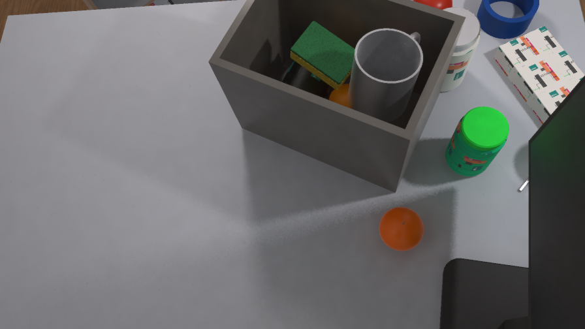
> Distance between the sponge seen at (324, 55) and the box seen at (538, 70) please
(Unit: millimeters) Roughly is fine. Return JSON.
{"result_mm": 382}
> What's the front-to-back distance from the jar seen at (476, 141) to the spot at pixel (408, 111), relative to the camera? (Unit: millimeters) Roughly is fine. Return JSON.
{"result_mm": 160}
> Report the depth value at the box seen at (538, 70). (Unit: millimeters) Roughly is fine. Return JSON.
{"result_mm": 808}
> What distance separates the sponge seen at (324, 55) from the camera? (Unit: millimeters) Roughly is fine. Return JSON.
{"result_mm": 714}
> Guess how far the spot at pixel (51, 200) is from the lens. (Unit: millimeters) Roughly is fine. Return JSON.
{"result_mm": 871}
